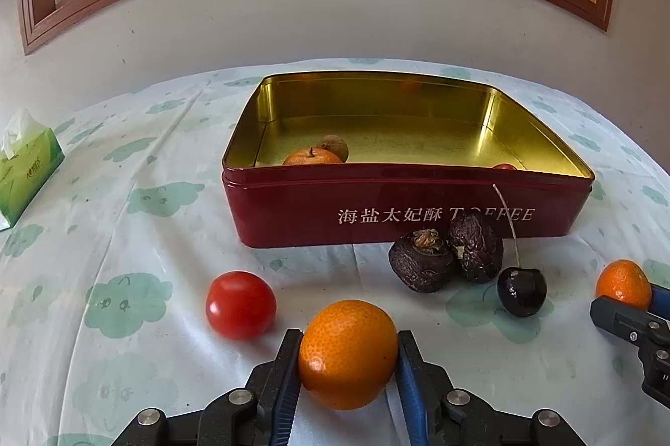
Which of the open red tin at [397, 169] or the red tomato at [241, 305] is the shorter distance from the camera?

The red tomato

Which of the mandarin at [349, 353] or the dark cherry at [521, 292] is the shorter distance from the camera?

The mandarin

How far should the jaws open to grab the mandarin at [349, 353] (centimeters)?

Approx. 3.3 centimeters

